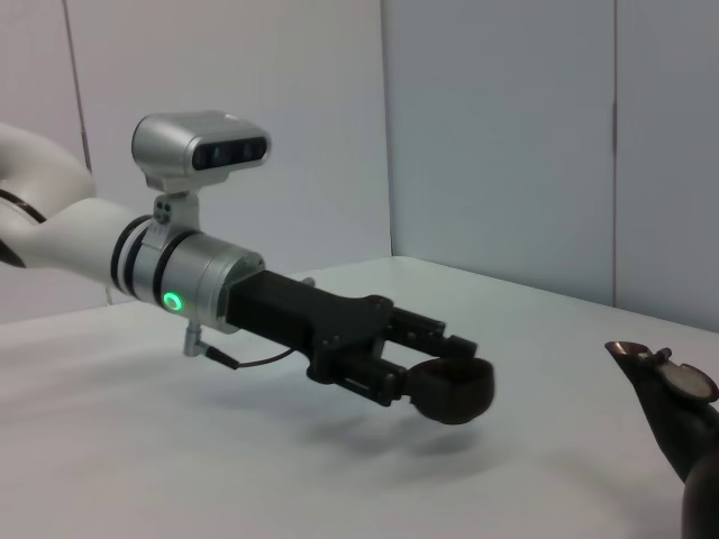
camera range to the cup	363 mm
